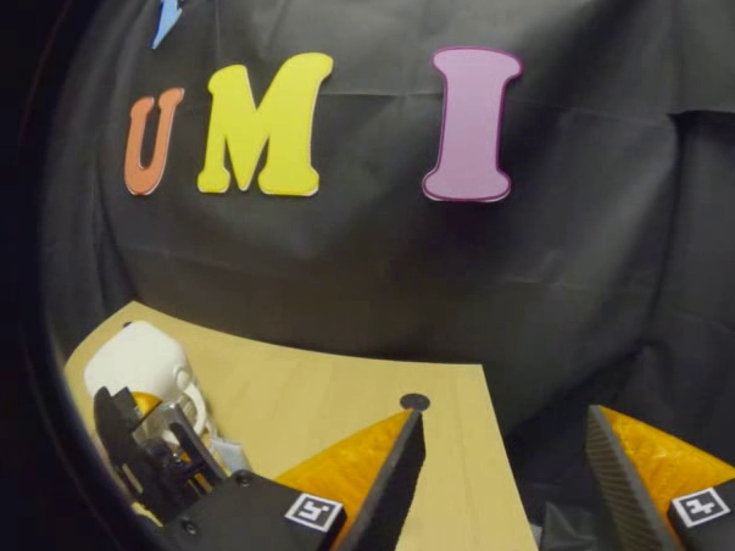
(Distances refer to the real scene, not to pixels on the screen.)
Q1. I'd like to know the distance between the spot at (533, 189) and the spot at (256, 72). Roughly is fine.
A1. 679 mm

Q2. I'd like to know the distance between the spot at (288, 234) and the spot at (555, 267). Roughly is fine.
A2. 555 mm

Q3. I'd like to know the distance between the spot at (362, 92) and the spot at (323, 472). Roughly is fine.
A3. 783 mm

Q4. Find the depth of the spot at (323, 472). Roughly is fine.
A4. 107 mm

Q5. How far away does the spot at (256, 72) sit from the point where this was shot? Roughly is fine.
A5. 778 mm

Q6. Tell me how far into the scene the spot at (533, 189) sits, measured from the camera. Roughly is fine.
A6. 710 mm

